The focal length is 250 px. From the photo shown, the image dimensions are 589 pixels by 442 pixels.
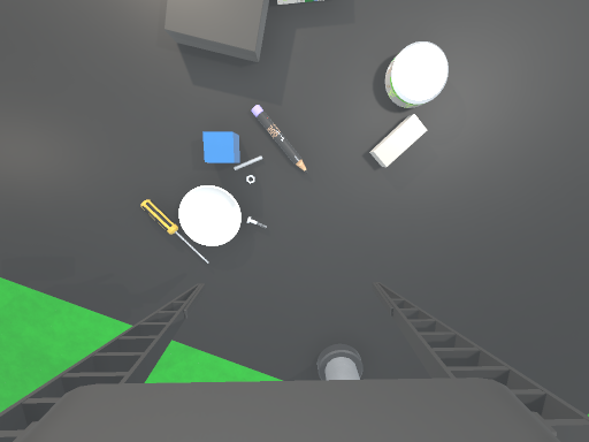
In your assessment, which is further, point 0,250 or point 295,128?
point 0,250

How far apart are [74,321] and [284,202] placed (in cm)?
164.1

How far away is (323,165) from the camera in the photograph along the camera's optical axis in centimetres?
43.5

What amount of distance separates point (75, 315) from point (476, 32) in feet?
6.453

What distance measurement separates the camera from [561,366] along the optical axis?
53.0 cm

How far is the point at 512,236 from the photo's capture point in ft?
1.532

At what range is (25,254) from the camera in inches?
18.23

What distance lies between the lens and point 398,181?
44.2cm

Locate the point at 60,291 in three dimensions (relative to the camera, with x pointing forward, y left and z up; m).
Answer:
(0.480, 0.442, -0.134)

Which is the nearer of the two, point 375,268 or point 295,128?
point 295,128

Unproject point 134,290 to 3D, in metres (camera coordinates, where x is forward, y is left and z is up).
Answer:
(0.481, 0.304, -0.132)

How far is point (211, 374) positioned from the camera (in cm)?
148.7

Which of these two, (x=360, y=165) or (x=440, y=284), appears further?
(x=440, y=284)

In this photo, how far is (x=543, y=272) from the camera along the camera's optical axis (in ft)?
1.585

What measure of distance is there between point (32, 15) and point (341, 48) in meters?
0.468

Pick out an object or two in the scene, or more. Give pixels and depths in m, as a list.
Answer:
- screwdriver (163, 220): 0.433 m
- can (417, 75): 0.374 m
- block (398, 141): 0.406 m
- marker (278, 136): 0.409 m
- cube (221, 146): 0.383 m
- bowl (209, 215): 0.447 m

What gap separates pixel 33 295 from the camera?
4.476 feet

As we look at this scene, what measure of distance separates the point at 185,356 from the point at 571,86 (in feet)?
5.899
